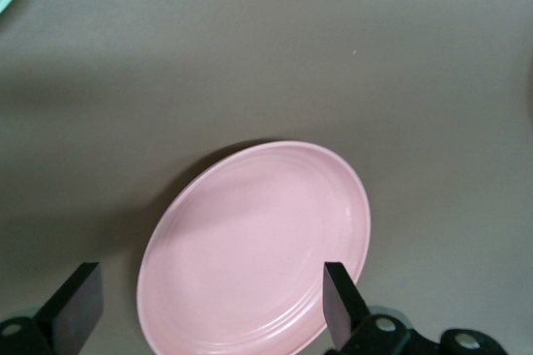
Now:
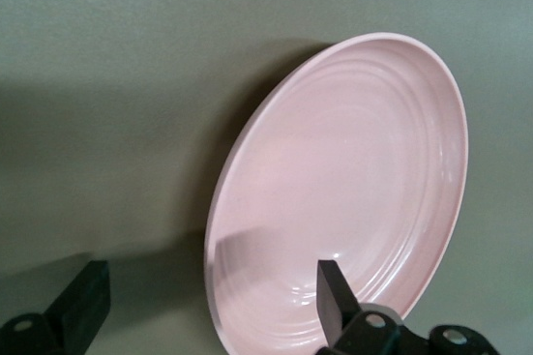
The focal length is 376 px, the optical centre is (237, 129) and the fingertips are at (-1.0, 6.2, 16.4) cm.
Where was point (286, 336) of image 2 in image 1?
[206, 344]
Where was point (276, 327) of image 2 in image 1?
[197, 339]
